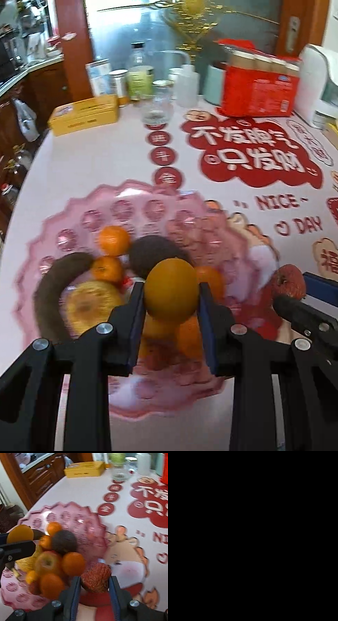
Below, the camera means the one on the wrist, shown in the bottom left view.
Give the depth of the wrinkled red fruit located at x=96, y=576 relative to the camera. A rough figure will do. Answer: 5 inches.
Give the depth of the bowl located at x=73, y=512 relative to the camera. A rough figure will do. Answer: 12 inches.
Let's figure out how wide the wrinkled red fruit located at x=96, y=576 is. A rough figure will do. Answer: 1 inch.
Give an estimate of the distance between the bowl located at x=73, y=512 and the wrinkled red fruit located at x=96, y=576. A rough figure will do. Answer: 9 inches.
